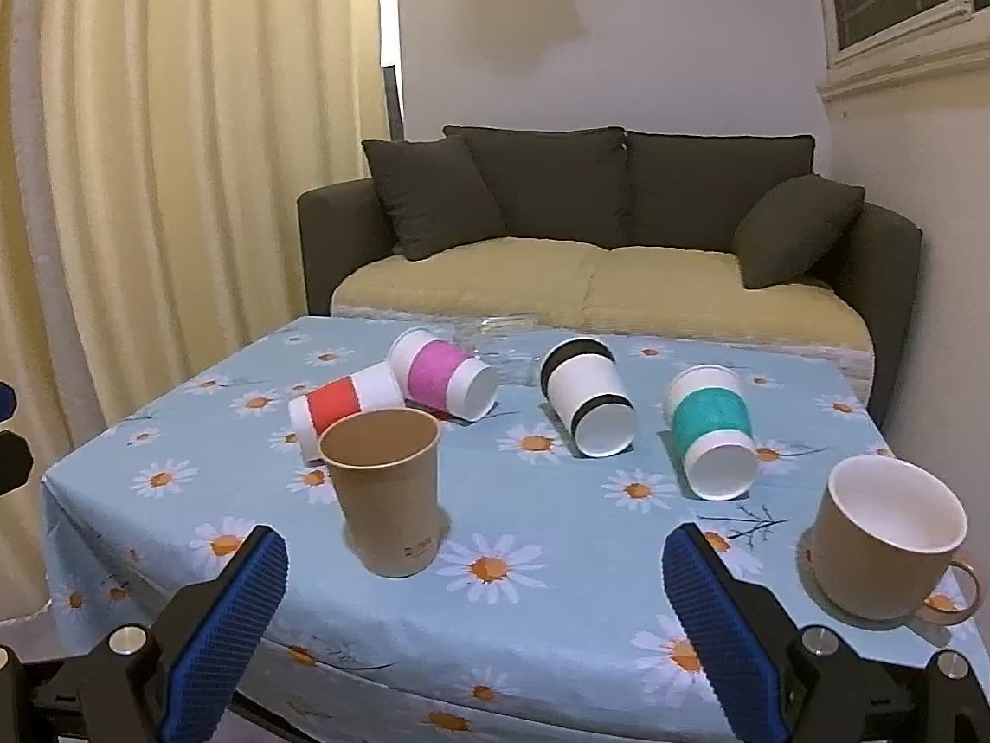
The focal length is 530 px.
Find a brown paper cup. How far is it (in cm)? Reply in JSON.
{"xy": [397, 488], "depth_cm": 28.3}
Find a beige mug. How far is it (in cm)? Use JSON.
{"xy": [902, 500], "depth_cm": 24.5}
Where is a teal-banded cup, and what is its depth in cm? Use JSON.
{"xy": [704, 406], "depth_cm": 37.3}
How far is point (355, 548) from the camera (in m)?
0.343
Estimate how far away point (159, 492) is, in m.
0.400
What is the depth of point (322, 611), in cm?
29.8
